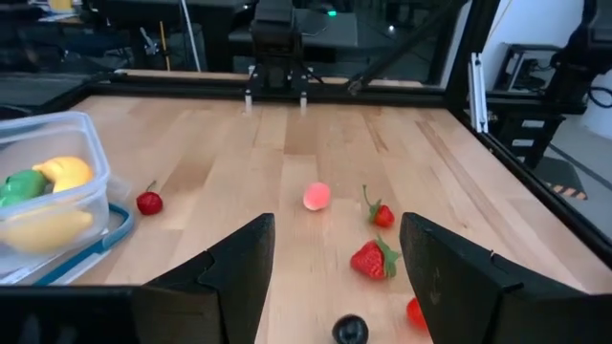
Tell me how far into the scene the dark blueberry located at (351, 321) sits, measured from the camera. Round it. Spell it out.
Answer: twenty-two centimetres
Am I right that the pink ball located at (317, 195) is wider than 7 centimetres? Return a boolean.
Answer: false
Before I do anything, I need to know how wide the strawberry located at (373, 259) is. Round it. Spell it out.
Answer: four centimetres
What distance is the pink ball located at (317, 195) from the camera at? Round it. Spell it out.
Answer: thirty-four centimetres
